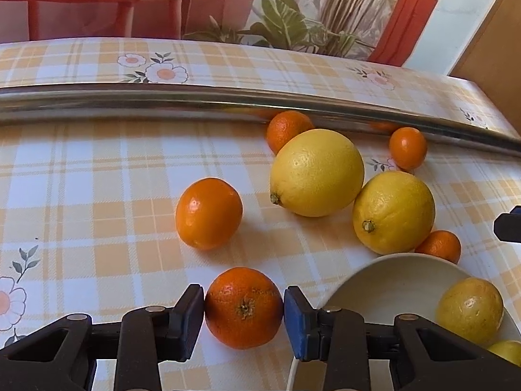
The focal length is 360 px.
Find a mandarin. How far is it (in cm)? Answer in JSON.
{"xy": [244, 307], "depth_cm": 13.9}
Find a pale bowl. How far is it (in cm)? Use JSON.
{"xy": [371, 283], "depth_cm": 19.3}
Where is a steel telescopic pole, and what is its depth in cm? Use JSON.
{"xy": [177, 98], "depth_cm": 24.2}
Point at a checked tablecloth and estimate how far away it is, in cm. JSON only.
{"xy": [57, 220], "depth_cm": 18.9}
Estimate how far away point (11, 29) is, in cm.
51.0
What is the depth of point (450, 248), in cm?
21.4
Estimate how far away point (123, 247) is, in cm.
19.2
